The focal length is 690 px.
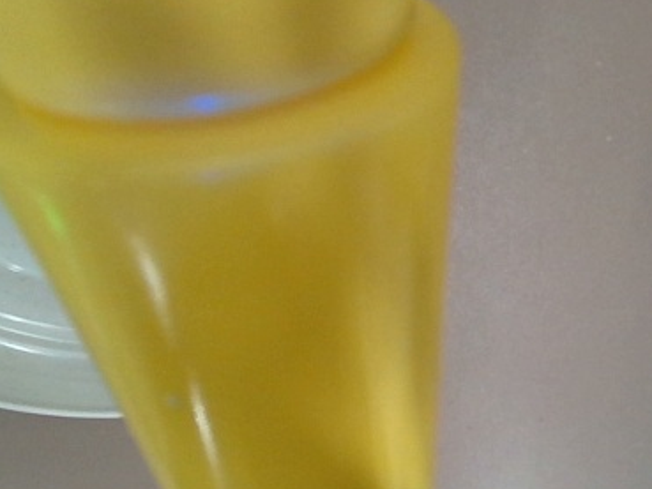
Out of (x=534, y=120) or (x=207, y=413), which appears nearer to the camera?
(x=207, y=413)

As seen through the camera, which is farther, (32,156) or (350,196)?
(350,196)

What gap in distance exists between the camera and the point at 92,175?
86mm

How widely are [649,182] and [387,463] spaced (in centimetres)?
19.3

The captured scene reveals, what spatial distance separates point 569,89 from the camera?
0.722 ft

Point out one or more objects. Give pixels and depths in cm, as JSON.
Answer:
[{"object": "yellow plastic bottle", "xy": [255, 350], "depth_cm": 8.9}]

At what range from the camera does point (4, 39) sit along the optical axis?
116 millimetres

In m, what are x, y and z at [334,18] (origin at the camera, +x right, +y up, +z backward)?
(0.002, 0.049, -0.155)

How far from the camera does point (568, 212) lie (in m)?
0.255

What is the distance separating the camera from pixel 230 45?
0.112m

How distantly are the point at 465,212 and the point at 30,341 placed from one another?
0.519ft

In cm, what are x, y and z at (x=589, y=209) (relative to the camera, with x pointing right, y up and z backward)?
(10.1, 1.4, -25.5)

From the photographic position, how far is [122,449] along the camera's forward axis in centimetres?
31.2

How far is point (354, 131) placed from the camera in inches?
5.82

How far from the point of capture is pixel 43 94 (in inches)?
4.32

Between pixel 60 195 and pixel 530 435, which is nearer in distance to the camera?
pixel 60 195

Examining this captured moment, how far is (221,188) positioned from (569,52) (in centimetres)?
16.2

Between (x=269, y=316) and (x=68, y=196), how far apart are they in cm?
2.8
